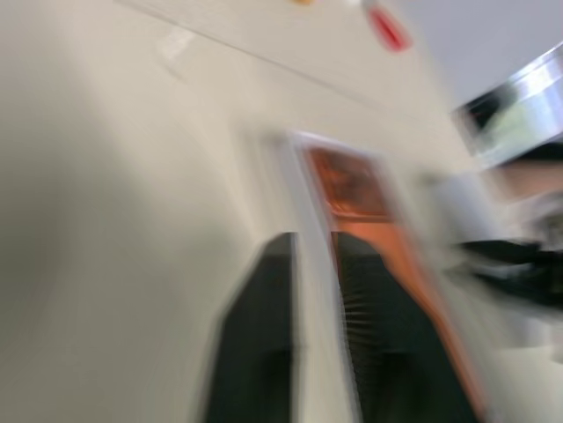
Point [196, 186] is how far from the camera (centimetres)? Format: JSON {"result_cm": 15}
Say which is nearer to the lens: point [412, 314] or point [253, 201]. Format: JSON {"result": "point [412, 314]"}
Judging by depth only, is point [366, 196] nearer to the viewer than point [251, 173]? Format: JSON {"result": false}
